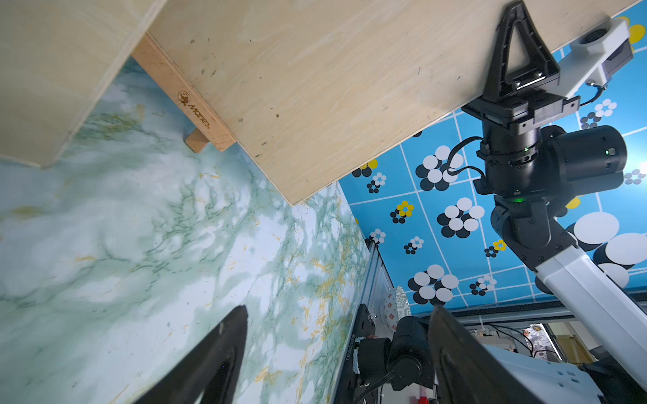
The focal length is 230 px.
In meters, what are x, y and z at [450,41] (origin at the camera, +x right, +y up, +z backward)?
(0.111, 0.134, -0.219)

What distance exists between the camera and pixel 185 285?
0.684 feet

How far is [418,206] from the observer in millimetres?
630

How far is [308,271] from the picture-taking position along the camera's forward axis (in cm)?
38.7

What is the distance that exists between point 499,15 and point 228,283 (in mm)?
366

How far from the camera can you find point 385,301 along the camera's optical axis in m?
0.57

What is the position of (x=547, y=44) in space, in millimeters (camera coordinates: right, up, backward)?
(209, 133, -222)

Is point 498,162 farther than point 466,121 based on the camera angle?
No

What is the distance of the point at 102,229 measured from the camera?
0.17 metres

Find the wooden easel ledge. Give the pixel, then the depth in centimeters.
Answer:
(189, 101), 22.1 centimeters

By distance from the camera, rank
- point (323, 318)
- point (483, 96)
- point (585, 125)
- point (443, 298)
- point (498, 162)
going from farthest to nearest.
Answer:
1. point (443, 298)
2. point (585, 125)
3. point (323, 318)
4. point (498, 162)
5. point (483, 96)

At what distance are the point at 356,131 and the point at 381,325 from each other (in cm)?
50.0

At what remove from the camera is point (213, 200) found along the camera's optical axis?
0.27 meters

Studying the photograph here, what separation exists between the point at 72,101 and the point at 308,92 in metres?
0.17

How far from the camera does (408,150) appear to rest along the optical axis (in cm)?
59.1

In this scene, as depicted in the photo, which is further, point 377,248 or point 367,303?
point 377,248

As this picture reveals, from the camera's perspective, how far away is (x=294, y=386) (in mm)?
284

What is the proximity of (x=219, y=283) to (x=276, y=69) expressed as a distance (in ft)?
0.70
